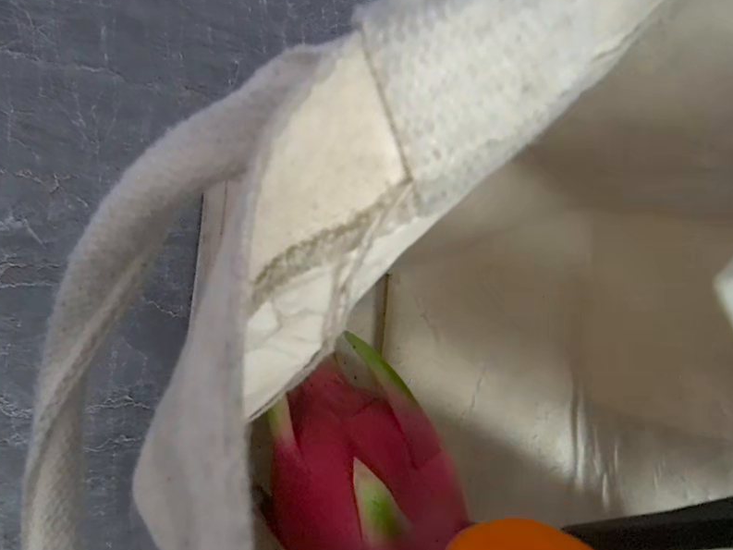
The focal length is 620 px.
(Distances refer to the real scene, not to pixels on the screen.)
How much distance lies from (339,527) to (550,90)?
209 millimetres

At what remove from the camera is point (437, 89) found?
9.1 cm

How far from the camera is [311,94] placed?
0.285ft

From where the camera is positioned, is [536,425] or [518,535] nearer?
[518,535]

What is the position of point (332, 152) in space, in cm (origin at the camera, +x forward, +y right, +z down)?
(8.8, -0.5, -1.5)

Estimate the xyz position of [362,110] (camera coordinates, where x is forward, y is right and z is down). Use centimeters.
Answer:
(8.9, -0.1, -2.0)

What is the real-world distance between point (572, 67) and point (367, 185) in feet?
0.11

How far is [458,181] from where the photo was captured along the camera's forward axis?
0.318ft

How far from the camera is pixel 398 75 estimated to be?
8.9 cm

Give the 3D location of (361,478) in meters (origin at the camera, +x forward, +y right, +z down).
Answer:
(0.262, -0.003, 0.081)

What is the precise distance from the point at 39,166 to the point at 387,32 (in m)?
0.29

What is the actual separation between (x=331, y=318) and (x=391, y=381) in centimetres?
20.0

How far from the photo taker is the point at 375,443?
0.27 m

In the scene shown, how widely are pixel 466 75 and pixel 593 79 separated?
0.02 metres

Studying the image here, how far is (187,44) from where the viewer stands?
1.238 feet

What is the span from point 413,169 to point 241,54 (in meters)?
0.33

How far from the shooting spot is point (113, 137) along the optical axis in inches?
13.37

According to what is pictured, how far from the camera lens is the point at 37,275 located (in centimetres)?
30.0

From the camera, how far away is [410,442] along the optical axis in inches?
10.89
